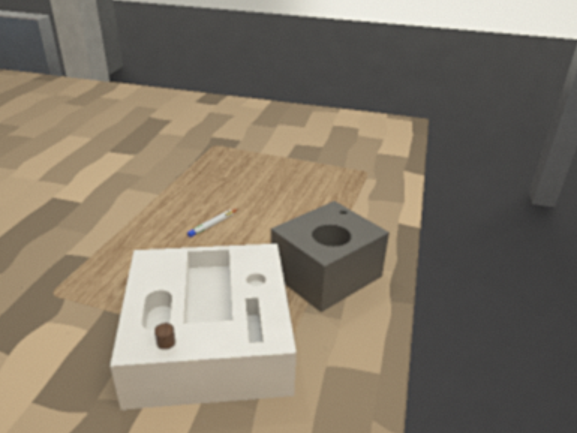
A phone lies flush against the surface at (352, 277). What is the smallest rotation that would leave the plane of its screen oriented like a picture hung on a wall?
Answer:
about 0°
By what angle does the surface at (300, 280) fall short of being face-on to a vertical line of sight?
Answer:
about 90°
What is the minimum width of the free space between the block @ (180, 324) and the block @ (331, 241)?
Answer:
about 0.6 centimeters
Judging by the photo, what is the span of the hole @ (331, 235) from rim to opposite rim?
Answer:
about 4.6 centimeters
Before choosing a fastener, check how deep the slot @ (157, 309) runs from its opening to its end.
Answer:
about 2.2 centimeters
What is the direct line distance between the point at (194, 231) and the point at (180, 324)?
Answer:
about 23.8 centimeters
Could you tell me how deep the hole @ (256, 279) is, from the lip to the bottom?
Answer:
about 1.0 centimeters
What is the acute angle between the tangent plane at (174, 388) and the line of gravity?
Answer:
about 0°
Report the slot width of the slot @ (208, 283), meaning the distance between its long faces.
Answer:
about 4.7 centimeters
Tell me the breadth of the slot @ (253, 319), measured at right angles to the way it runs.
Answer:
about 1.4 centimeters
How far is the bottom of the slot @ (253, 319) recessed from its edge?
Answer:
about 2.4 centimeters
